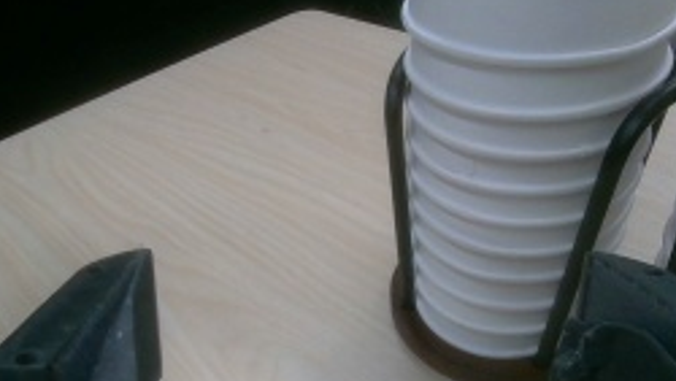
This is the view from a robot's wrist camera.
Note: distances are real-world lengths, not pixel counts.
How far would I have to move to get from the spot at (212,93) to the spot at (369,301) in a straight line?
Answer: ~29 cm
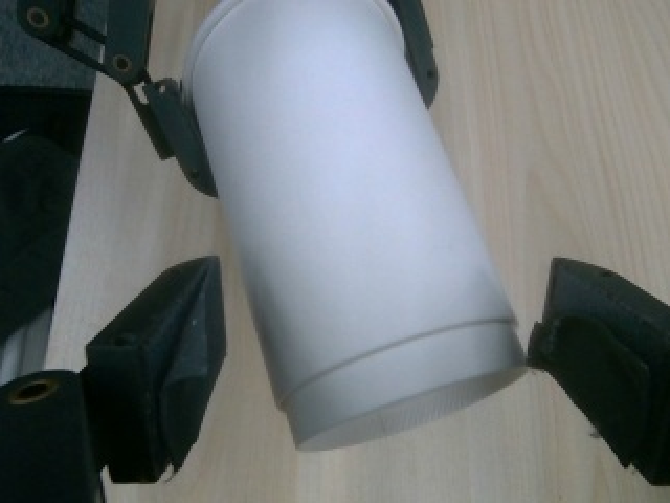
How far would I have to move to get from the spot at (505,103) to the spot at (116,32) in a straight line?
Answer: ~21 cm
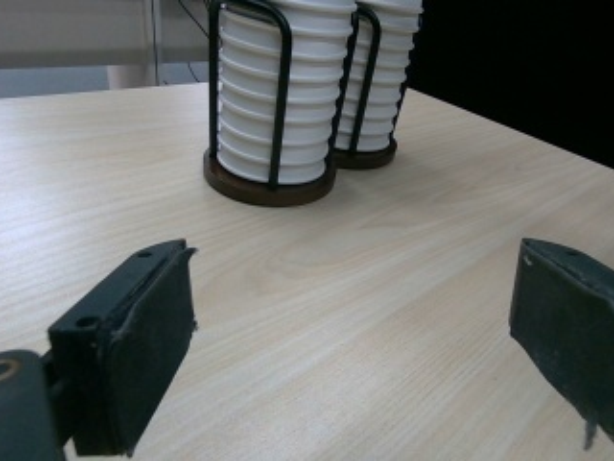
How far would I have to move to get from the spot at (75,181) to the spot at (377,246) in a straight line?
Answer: ~22 cm
